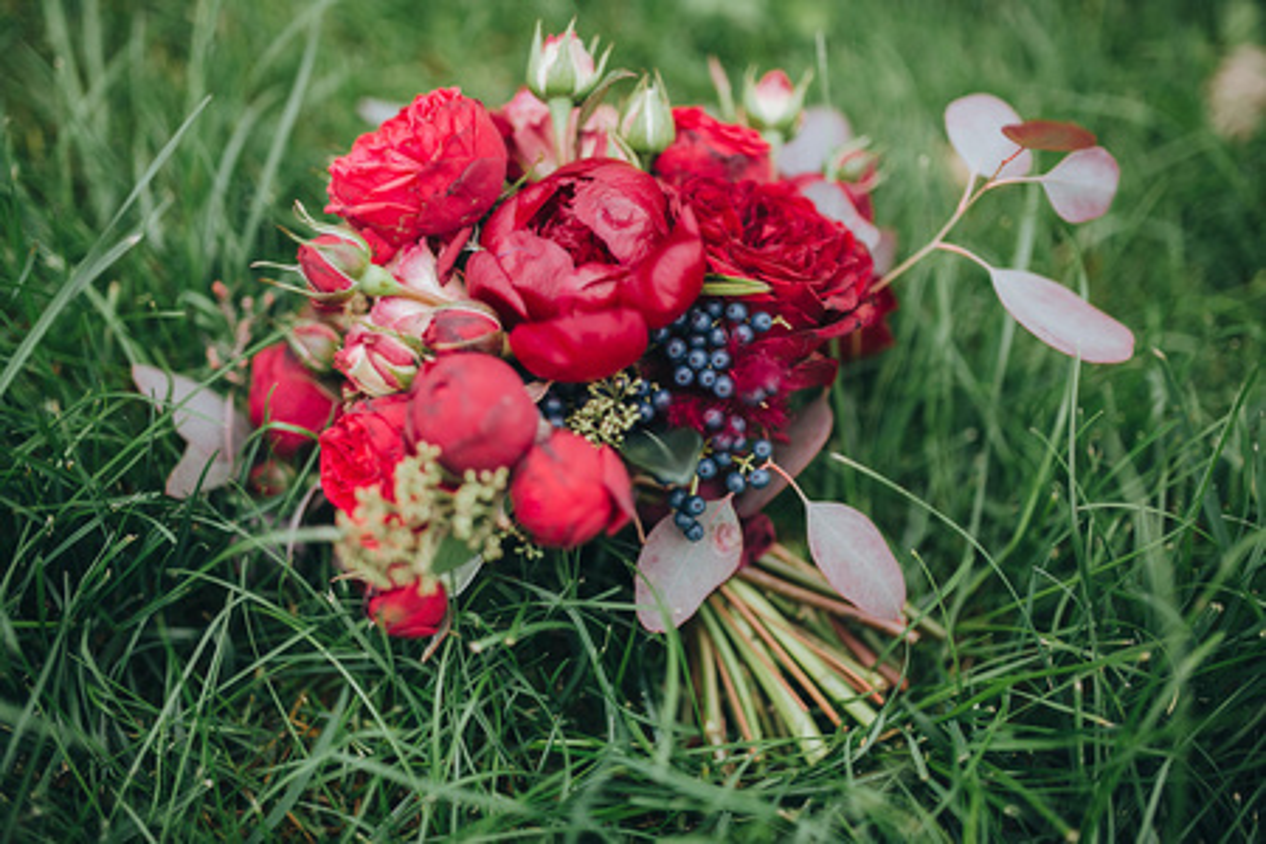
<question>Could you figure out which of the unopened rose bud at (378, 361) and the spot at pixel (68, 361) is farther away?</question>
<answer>spot at pixel (68, 361)</answer>
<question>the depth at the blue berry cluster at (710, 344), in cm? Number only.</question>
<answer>42.5</answer>
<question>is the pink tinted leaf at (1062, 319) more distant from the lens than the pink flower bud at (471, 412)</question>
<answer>Yep</answer>
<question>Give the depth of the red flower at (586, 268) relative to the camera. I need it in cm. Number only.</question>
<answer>38.6</answer>
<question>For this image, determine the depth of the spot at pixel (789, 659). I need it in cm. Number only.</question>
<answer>49.3</answer>
